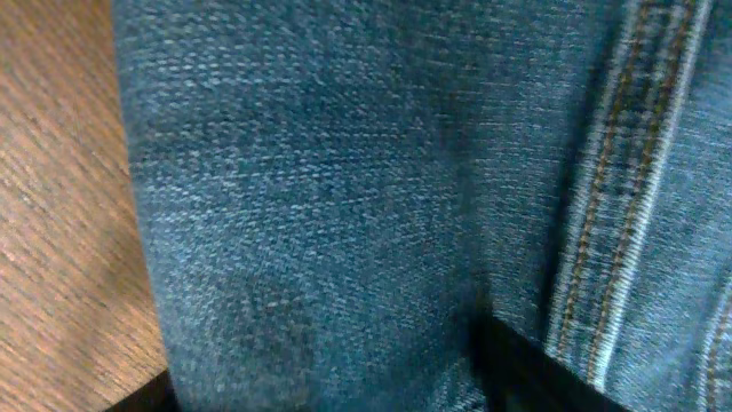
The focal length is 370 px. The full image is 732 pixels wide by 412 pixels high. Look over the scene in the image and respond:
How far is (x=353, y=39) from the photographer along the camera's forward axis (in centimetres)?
7.3

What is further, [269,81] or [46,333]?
[46,333]

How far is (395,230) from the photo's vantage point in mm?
82

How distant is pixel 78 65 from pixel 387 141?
0.074 metres

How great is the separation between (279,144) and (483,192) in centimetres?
5.6

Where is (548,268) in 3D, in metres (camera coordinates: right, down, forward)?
(0.054, 0.018, 0.111)

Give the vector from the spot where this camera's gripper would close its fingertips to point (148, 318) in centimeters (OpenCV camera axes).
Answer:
(-5.7, -0.4, 0.2)

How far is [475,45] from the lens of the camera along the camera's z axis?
0.289 feet

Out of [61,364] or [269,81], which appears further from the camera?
[61,364]

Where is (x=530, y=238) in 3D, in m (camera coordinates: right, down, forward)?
(0.047, 0.009, 0.108)

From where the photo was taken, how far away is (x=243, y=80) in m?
0.065

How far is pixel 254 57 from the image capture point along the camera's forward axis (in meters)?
0.065

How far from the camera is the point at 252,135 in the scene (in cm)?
6.6

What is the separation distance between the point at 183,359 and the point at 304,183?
0.126 ft

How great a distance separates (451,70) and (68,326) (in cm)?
11.3

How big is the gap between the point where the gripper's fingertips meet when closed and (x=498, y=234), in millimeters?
46

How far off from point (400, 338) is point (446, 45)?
0.220 feet

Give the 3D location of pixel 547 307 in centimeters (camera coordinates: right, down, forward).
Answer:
(5.5, 3.1, 11.3)

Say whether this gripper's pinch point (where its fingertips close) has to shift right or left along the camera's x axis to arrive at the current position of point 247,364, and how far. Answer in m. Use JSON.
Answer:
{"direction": "left", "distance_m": 0.021}

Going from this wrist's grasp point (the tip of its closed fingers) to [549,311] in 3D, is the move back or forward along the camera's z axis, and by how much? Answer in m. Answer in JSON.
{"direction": "forward", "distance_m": 0.018}

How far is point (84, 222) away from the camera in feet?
0.294

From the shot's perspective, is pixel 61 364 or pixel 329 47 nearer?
pixel 329 47

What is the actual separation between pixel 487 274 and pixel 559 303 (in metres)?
0.032

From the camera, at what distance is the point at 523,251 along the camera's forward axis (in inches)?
4.22

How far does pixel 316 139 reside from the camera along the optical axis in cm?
7.2
